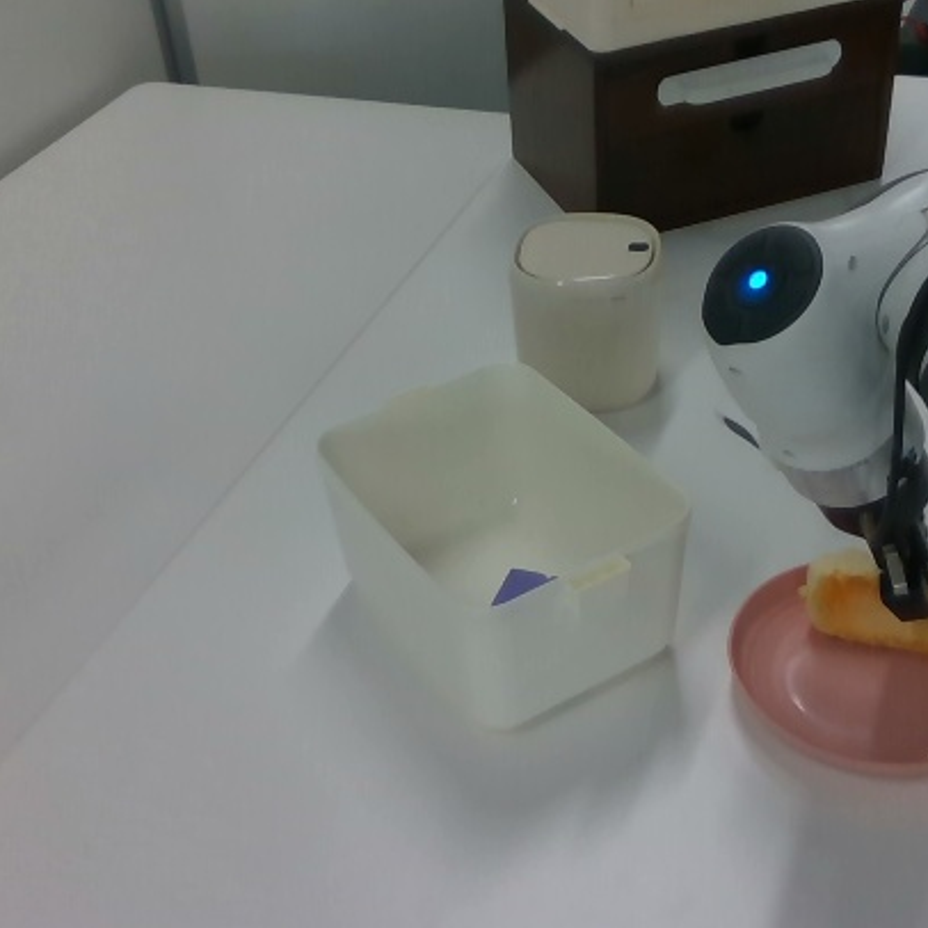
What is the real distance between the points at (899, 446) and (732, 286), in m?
0.15
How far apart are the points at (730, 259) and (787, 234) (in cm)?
3.3
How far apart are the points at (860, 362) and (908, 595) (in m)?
0.22
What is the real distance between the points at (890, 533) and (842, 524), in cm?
3.0
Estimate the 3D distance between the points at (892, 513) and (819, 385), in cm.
15.9
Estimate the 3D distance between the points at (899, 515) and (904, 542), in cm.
3.3
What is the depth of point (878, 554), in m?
0.88
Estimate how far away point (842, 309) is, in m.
0.71
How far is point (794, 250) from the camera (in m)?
0.71
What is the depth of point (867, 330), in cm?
73.0
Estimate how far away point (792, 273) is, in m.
0.70
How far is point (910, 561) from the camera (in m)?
0.94
